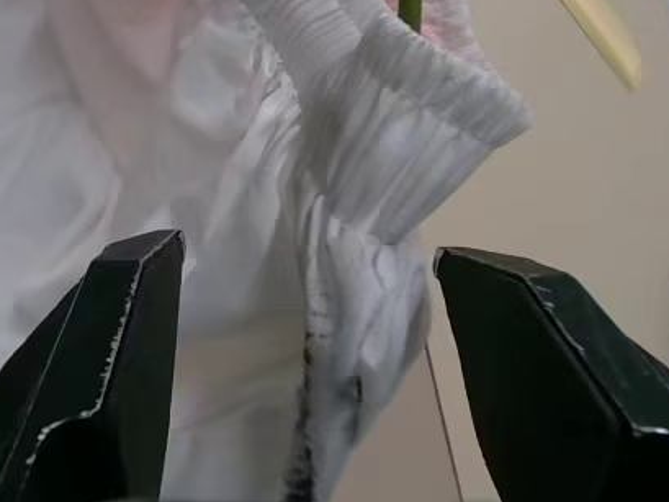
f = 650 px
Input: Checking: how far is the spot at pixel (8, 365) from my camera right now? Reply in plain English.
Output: Looking through the camera, the spot at pixel (8, 365) is about 6.3 cm away.
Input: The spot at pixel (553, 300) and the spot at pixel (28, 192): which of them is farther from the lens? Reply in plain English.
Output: Of the spot at pixel (553, 300) and the spot at pixel (28, 192), the camera is farther from the spot at pixel (28, 192).
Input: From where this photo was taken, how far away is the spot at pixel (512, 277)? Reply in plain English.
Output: Measured from the camera, the spot at pixel (512, 277) is 8.1 cm away.
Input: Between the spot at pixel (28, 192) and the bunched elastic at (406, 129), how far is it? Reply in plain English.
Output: Between the bunched elastic at (406, 129) and the spot at pixel (28, 192), the distance is 15.6 cm.
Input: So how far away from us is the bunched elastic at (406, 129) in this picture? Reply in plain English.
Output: The bunched elastic at (406, 129) sits 9.0 cm from the camera.
